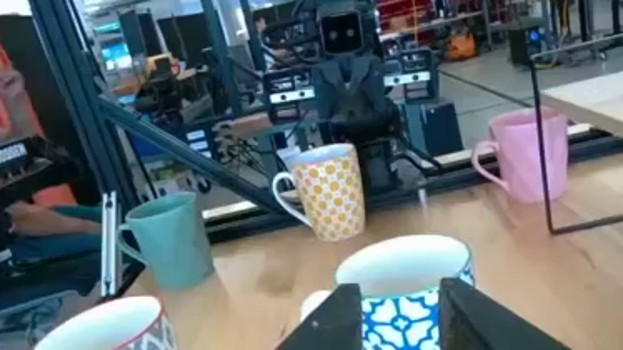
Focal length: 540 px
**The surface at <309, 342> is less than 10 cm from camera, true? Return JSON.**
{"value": true}

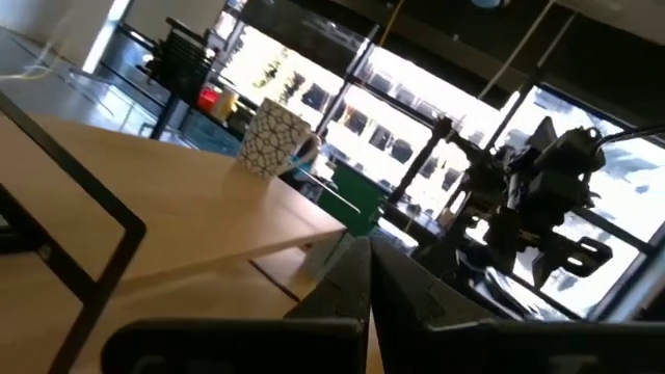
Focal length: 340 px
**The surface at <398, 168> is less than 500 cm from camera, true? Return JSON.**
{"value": true}

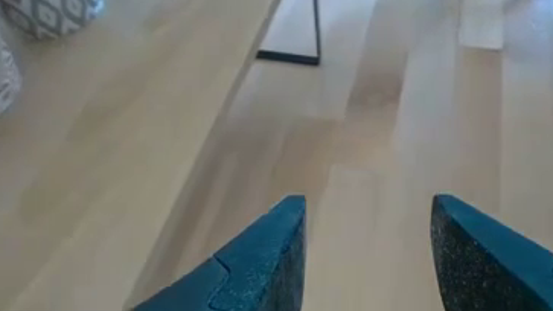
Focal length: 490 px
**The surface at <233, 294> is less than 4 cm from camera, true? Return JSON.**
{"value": false}

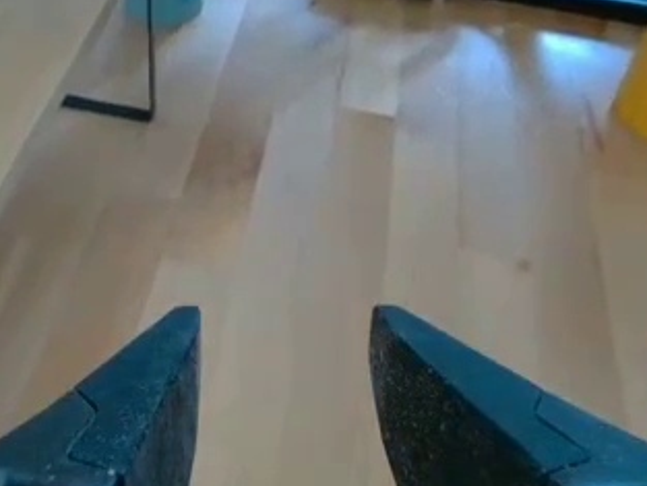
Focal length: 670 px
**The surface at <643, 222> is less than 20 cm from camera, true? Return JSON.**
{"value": false}

